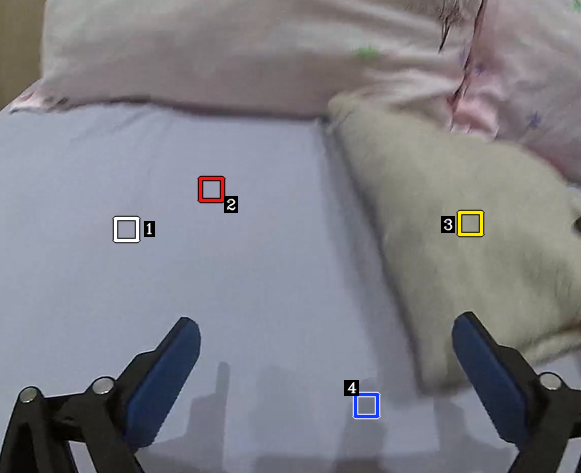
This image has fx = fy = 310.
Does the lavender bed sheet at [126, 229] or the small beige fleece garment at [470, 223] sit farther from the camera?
the lavender bed sheet
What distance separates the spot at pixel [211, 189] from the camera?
0.212m
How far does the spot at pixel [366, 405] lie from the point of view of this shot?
0.133m
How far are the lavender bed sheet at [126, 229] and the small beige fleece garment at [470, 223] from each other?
0.203m
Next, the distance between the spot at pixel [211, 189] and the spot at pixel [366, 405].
0.166m
